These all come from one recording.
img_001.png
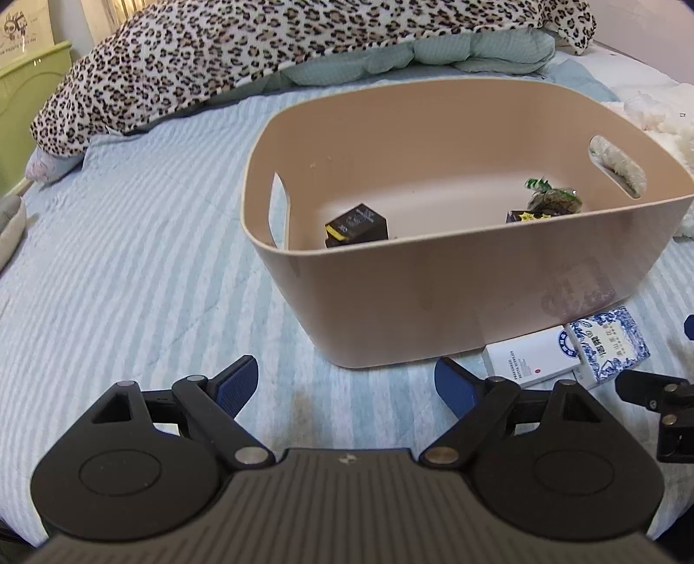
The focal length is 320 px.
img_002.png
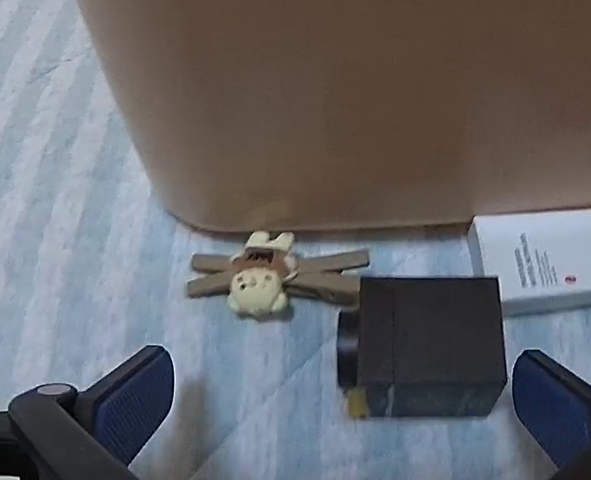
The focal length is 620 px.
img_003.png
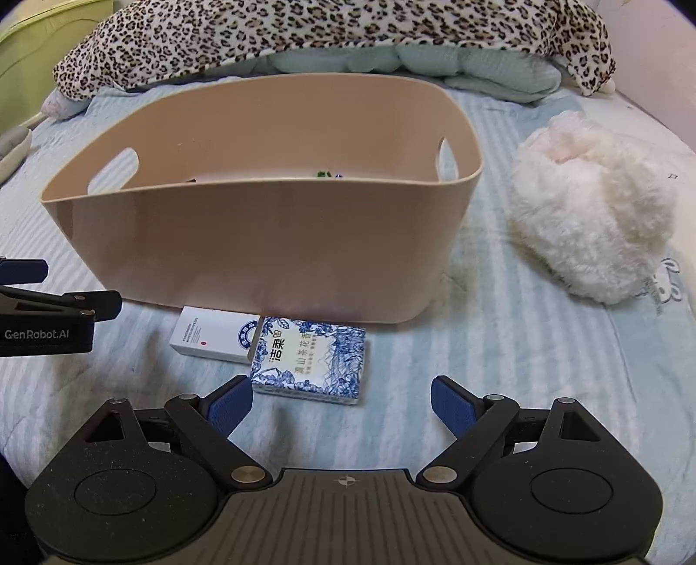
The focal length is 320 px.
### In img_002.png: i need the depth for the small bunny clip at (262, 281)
17.9 centimeters

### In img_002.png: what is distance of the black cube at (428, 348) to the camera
15.0 centimeters

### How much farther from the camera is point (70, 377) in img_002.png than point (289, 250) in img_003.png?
2.7 centimeters

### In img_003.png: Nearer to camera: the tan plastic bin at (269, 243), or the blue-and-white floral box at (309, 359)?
the tan plastic bin

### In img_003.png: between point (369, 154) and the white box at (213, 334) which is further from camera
point (369, 154)

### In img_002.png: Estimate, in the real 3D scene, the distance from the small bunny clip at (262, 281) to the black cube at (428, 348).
5.4 centimeters

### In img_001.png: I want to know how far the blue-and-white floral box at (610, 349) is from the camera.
15.3 centimeters

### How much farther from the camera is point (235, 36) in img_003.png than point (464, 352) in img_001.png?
30.5 centimeters

